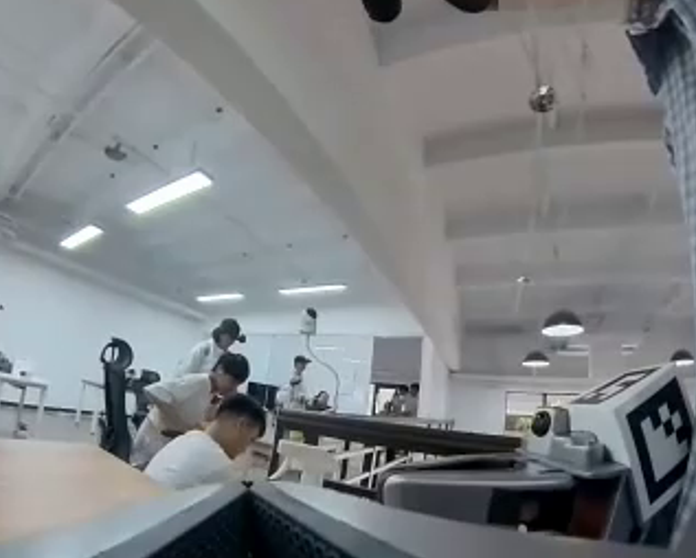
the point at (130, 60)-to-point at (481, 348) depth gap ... 4.77 meters
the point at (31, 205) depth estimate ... 3.61 meters
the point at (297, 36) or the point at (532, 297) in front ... The point at (297, 36)
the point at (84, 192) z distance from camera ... 3.71 meters
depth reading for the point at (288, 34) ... 1.29 meters
